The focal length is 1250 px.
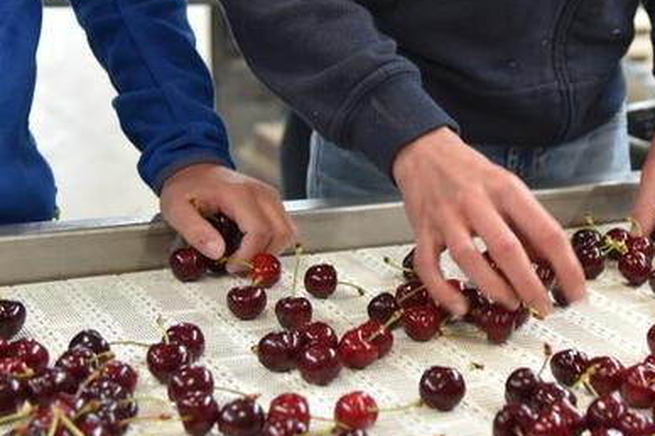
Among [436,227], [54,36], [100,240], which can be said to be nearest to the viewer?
[436,227]

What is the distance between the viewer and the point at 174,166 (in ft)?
5.11

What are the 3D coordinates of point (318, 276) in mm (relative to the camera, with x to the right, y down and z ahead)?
(-10, 65, 1423)

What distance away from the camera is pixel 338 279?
1.47 metres

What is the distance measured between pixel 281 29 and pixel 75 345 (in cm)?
40

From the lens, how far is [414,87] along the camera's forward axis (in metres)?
1.31

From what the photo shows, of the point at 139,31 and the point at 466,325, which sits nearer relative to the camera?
the point at 466,325

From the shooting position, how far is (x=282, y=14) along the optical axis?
4.49 ft

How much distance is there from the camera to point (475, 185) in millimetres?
1186

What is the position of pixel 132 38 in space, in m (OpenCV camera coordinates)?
(-0.25, -0.23, 1.61)

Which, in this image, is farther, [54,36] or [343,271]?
[54,36]

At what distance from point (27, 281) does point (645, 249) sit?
2.34ft

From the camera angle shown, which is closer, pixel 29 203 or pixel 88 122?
pixel 29 203

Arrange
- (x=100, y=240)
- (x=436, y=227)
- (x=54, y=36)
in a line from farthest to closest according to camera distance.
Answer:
(x=54, y=36)
(x=100, y=240)
(x=436, y=227)

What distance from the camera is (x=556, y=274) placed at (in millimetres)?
1210

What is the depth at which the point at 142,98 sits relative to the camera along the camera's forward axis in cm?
161

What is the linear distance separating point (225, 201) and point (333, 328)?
230mm

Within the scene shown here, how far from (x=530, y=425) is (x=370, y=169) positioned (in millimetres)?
701

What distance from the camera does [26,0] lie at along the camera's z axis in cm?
153

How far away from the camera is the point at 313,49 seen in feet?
4.43

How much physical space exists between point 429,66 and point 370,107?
13.9 inches

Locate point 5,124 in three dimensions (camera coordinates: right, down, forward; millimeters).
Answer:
(-377, -111, 1512)

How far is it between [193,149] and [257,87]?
2.83 metres
